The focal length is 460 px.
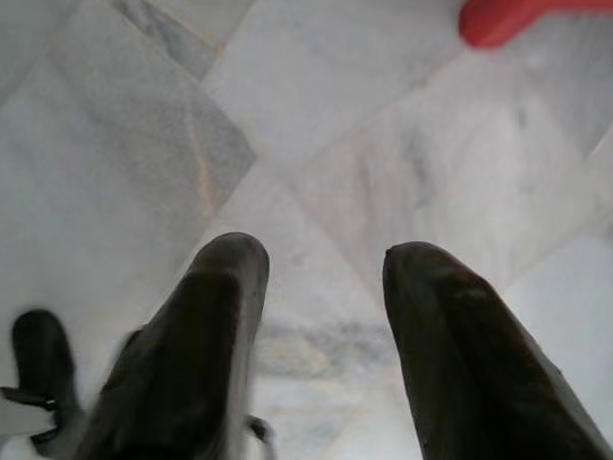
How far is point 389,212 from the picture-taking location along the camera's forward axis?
65.8 cm

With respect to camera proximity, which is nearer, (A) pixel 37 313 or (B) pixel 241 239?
(B) pixel 241 239

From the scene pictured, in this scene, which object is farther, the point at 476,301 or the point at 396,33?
the point at 396,33

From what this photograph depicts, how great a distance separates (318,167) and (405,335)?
57.6 centimetres

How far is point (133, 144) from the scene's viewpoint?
2.062 feet

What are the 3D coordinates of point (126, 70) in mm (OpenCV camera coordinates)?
(-251, -221, 627)

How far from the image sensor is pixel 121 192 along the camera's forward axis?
0.63 metres

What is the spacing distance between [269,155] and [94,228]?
262 millimetres

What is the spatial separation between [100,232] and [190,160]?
160mm

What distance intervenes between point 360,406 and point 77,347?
0.40 metres

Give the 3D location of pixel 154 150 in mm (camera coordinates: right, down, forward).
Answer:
(-212, -111, 631)

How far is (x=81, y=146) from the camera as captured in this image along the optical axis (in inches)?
24.55

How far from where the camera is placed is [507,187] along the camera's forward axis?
0.67 meters

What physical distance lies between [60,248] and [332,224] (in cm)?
37.8

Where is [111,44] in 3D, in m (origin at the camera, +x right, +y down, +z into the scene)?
(-0.271, -0.257, 0.625)

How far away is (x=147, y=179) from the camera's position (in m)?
0.63

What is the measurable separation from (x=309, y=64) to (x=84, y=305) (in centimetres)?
46.2

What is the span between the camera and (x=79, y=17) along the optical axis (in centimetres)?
62.2

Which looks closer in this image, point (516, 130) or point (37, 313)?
point (37, 313)

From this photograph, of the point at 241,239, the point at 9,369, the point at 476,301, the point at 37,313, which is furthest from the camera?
the point at 9,369

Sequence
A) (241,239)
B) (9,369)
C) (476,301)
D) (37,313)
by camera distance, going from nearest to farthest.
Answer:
1. (476,301)
2. (241,239)
3. (37,313)
4. (9,369)

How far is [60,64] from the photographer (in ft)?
2.04

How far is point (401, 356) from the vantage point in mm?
86
